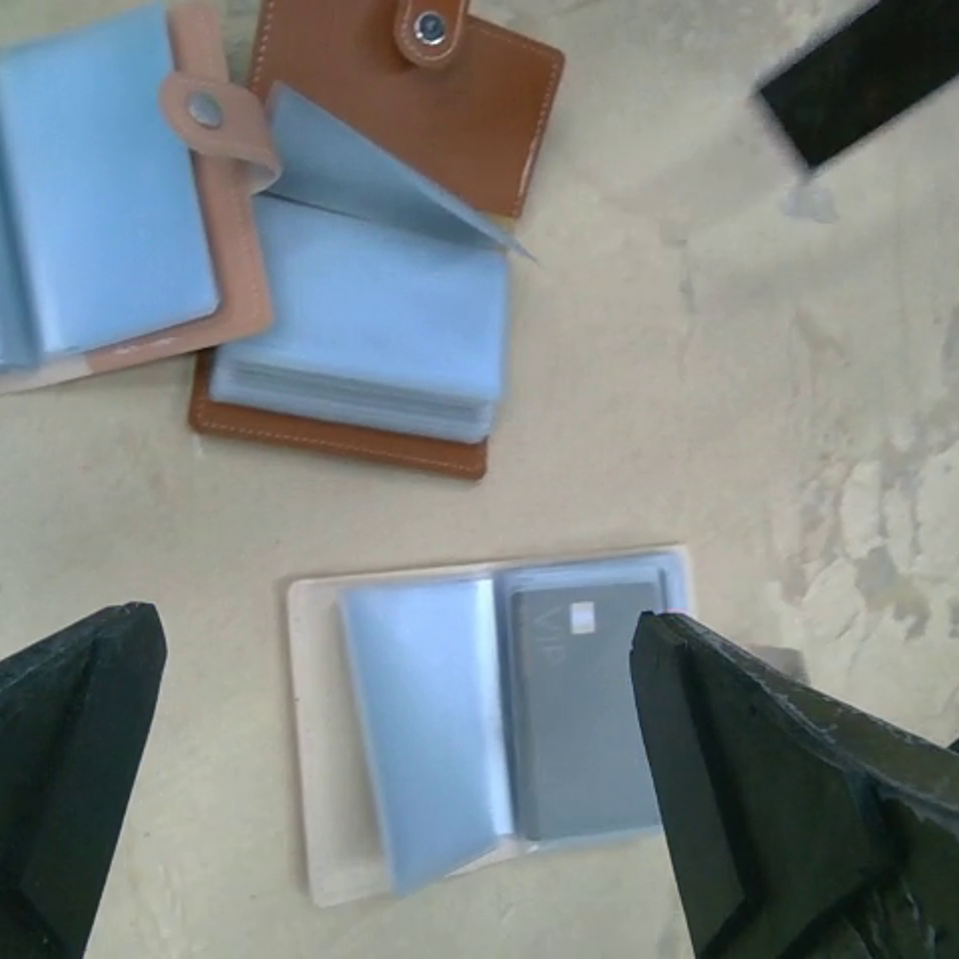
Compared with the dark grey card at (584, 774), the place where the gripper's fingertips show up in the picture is higher.
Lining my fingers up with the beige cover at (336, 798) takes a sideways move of 2.7 cm left.
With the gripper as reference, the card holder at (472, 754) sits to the right.
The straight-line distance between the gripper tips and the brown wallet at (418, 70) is 20.8 cm.
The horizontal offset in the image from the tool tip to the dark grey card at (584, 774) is 5.8 cm right.
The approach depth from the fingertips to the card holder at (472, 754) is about 4.7 cm.
